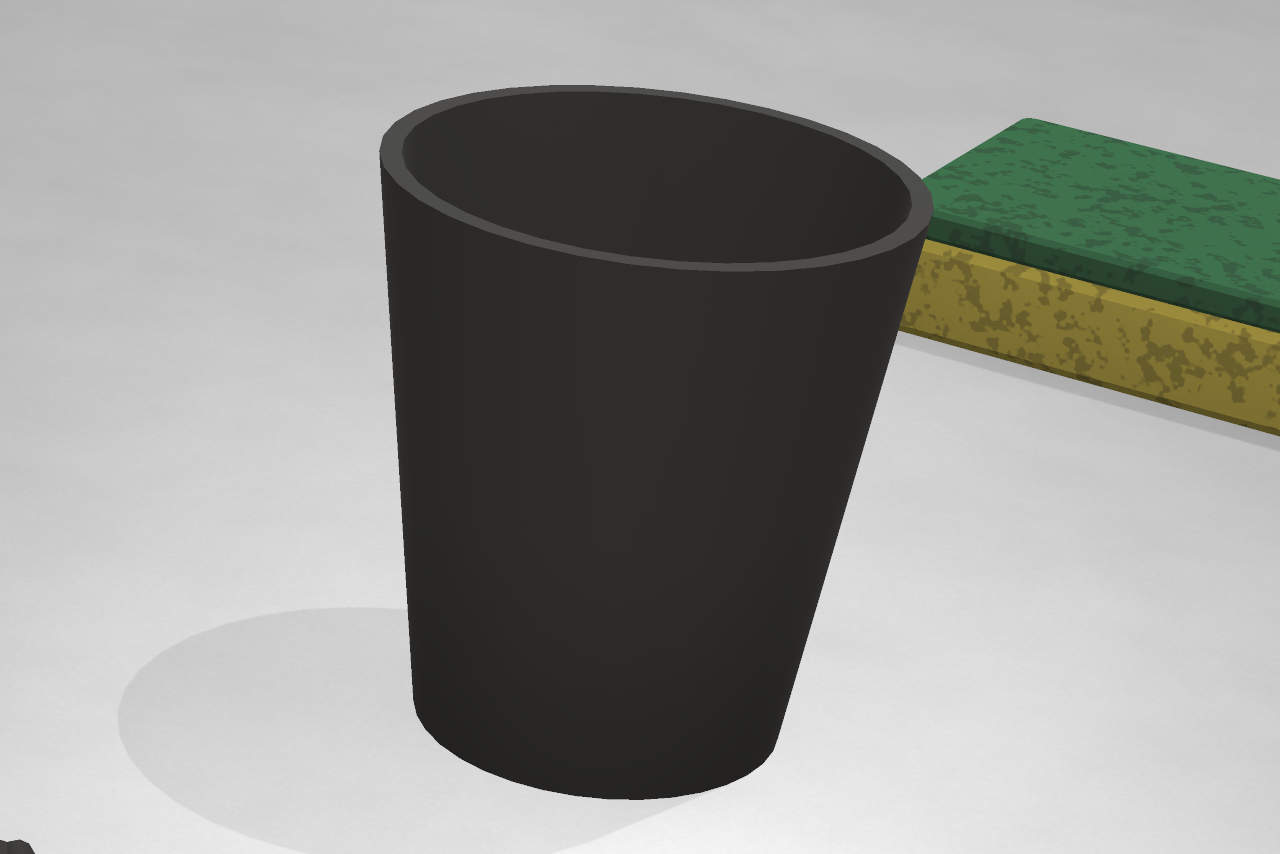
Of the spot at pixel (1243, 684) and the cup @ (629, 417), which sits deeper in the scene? Probably the spot at pixel (1243, 684).
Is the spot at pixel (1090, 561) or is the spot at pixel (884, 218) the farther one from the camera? I think the spot at pixel (1090, 561).
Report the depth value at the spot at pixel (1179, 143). That's 0.825 metres.
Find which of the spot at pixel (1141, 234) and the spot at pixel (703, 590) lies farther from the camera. The spot at pixel (1141, 234), I'd say.
